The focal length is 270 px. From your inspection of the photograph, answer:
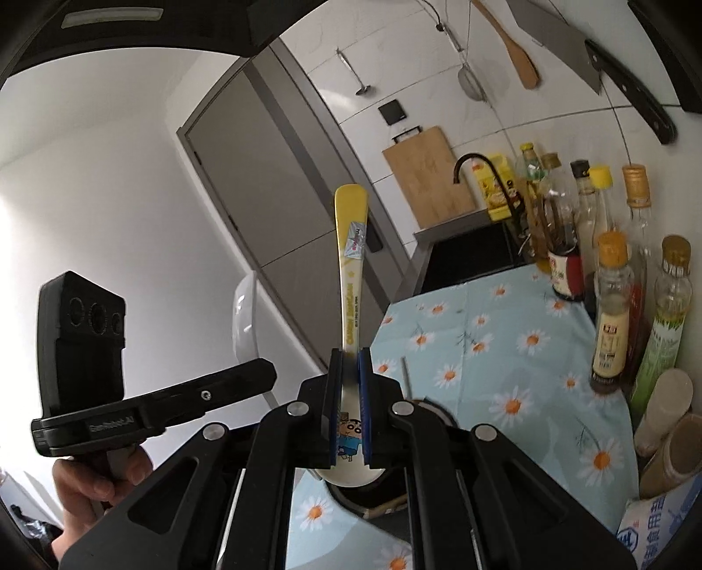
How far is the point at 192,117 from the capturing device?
1.178m

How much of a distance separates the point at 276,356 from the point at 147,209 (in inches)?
47.19

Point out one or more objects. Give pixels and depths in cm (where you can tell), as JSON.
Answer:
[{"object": "black utensil holder", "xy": [381, 500]}, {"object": "yellow-handled cartoon spoon", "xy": [351, 259], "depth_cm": 11.4}]

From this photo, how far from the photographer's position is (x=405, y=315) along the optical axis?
656 millimetres

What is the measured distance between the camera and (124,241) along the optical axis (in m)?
0.993

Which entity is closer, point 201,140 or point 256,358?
point 256,358

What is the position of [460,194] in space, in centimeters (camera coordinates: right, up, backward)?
(43.7, 37.7, -94.3)

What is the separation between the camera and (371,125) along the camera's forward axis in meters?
0.939

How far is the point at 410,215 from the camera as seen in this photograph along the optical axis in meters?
1.090

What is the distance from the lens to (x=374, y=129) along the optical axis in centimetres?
94.7

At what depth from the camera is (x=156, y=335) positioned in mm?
1060

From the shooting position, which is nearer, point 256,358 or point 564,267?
point 256,358

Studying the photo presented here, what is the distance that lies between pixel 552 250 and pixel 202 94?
5.742 feet

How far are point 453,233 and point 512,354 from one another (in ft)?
2.428

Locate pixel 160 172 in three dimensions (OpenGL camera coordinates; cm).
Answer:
(-112.3, 71.2, -121.1)

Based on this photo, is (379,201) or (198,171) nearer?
(379,201)

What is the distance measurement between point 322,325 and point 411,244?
0.779m

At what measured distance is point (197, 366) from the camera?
3.957 ft
